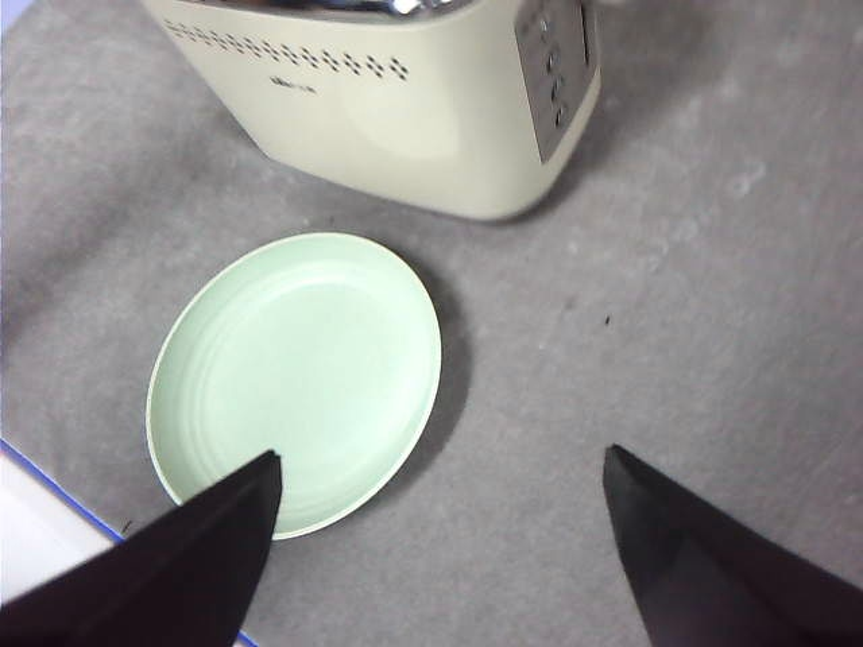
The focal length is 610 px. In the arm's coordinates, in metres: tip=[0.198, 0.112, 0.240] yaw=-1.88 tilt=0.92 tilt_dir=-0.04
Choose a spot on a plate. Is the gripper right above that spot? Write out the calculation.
Plate: at (298, 365)
Where the gripper would land: (581, 582)
Offset right in the picture: about -0.169 m
Offset up in the picture: about 0.133 m
Picture right, in the arm's axes = (cos(yaw), sin(yaw)) = (cos(-1.88), sin(-1.88)) = (-0.304, -0.953)
Picture up, in the arm's axes = (-sin(yaw), cos(yaw)) = (0.953, -0.304)
Move = offset right * picture right + offset up * picture up = -0.169 * (-0.304, -0.953) + 0.133 * (0.953, -0.304) = (0.178, 0.121) m
New position = tip + move = (0.198, 0.112) + (0.178, 0.121) = (0.376, 0.233) m
Distance to move = sqrt(0.178^2 + 0.121^2) = 0.215 m
Lined up (within 0.02 m)? 0.215 >= 0.02, so no
